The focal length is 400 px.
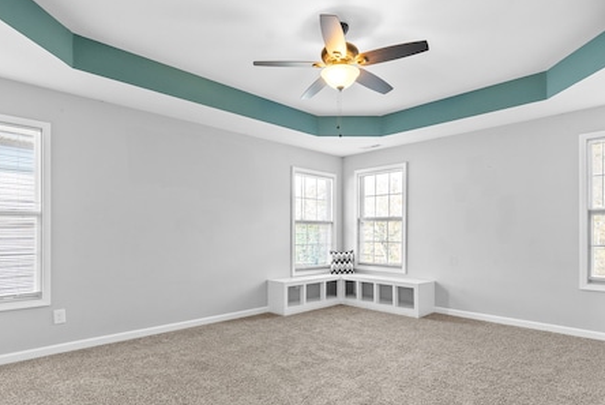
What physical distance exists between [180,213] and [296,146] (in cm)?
205

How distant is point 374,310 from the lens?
214 inches

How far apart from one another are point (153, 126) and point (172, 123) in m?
0.23

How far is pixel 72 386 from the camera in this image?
2.87 meters

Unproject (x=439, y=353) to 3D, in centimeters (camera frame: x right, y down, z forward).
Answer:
(125, 138, 349)

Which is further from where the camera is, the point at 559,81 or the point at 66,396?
the point at 559,81

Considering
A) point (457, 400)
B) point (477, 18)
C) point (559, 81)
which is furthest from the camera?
point (559, 81)

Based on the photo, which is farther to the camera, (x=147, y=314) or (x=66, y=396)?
(x=147, y=314)

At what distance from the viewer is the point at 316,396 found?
262 cm

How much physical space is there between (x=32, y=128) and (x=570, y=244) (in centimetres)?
538

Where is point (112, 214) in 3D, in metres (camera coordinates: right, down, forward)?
(-1.89, 0.13, 4.11)

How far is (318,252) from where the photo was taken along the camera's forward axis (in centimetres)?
622

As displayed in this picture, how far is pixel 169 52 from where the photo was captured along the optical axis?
3674mm

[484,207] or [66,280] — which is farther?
[484,207]

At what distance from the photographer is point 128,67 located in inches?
145

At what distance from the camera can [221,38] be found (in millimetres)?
3387

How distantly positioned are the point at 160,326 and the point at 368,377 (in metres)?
2.48

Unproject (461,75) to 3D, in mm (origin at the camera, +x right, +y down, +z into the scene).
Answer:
(1614, -1272, 4073)

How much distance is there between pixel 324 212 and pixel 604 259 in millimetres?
3694

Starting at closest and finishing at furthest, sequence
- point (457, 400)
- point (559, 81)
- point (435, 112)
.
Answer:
1. point (457, 400)
2. point (559, 81)
3. point (435, 112)

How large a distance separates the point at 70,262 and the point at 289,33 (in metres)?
2.85

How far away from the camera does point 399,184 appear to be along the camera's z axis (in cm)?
588

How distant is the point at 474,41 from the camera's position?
334 cm
